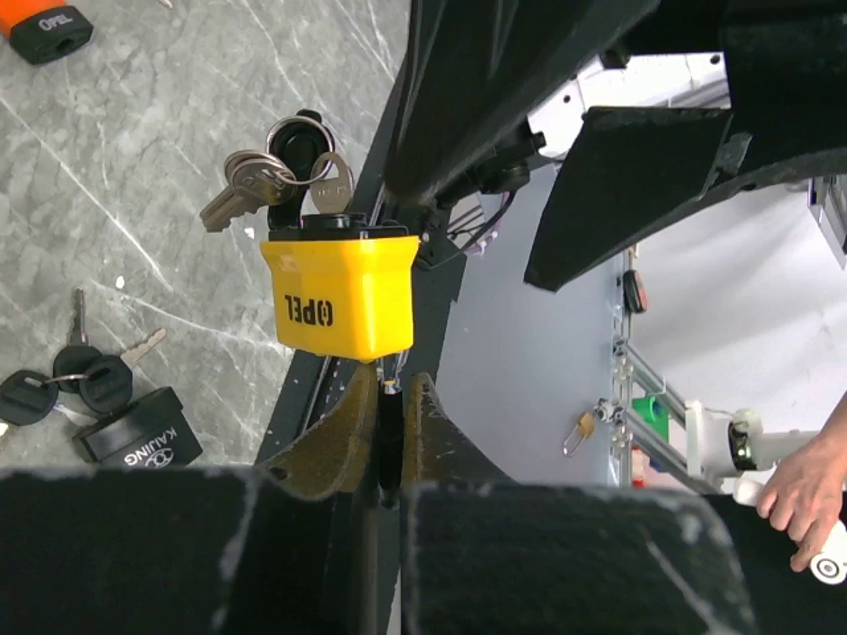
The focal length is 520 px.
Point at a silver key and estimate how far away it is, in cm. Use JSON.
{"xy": [331, 192], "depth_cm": 15.1}
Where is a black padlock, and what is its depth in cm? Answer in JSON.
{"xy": [148, 433], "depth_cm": 29.8}
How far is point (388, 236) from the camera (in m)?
0.14
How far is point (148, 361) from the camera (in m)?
0.33
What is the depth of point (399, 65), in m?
0.60
